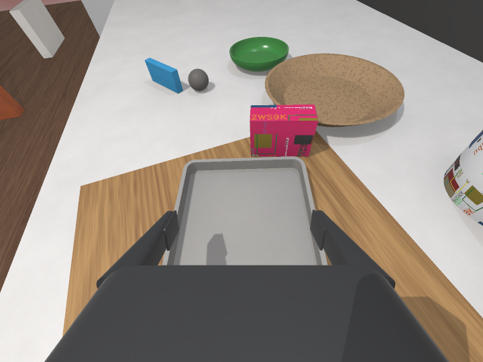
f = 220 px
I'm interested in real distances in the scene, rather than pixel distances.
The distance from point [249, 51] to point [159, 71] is 165 mm.
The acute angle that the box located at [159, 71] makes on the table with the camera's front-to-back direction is 45 deg.
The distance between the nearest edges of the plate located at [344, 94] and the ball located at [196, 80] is 85 mm.
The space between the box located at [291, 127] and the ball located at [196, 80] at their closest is 127 mm.
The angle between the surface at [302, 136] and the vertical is 0 deg.
